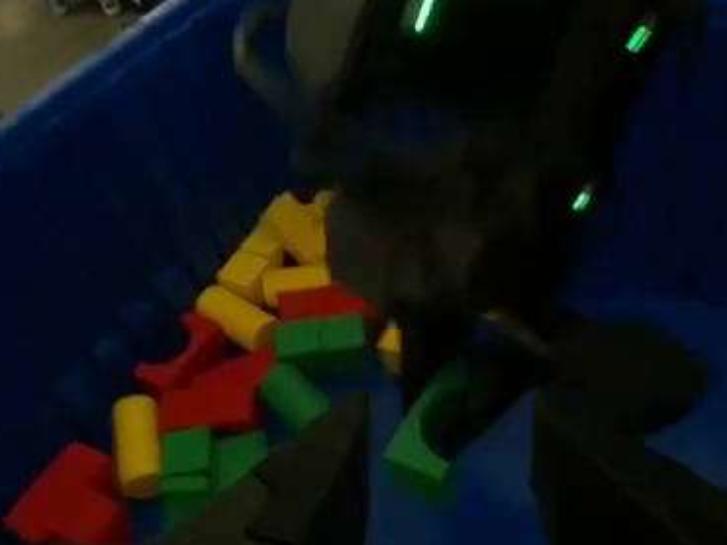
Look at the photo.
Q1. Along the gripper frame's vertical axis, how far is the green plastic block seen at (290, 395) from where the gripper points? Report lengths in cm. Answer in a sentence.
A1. The gripper should go 13.7 cm down.

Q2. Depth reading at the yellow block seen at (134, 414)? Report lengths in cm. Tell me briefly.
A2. Approximately 41.5 cm.

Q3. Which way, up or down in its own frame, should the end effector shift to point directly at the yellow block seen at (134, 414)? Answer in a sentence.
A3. The gripper should go down.

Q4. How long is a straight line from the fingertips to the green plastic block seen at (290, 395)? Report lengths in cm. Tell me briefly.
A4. Something like 31.5 cm.

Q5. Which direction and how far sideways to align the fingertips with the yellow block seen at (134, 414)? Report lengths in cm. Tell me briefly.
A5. Roughly 18.5 cm to the left.

